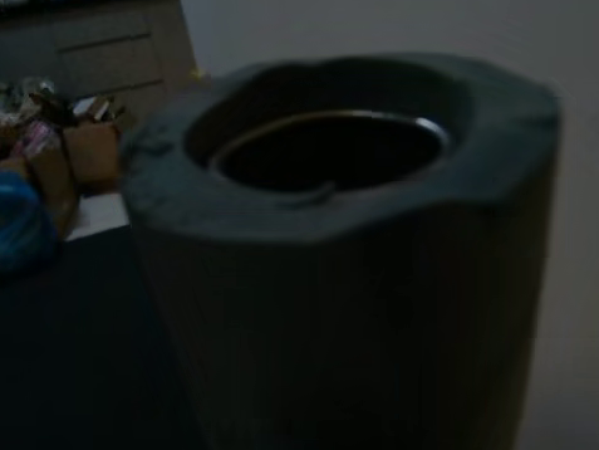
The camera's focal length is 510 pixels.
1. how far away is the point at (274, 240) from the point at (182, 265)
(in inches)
0.8
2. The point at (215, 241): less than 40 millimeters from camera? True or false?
false
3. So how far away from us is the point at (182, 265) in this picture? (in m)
0.071
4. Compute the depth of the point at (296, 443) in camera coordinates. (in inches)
2.8
